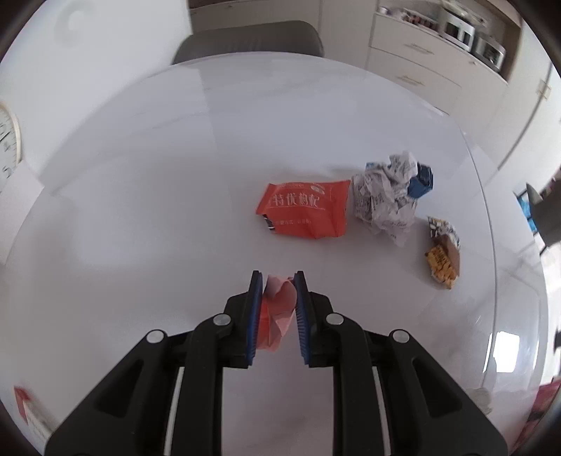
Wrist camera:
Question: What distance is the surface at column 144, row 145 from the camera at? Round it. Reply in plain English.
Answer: The photo places the surface at column 144, row 145 at a depth of 24 centimetres.

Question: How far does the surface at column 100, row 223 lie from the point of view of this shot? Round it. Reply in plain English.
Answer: Along the camera's viewing axis, the surface at column 100, row 223 is 18 centimetres out.

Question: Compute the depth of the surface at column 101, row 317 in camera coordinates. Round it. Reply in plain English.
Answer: The distance from the camera to the surface at column 101, row 317 is 13 centimetres.

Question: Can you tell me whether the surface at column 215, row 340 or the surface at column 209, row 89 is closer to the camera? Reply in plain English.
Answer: Between the surface at column 215, row 340 and the surface at column 209, row 89, the one closer to the camera is the surface at column 215, row 340.

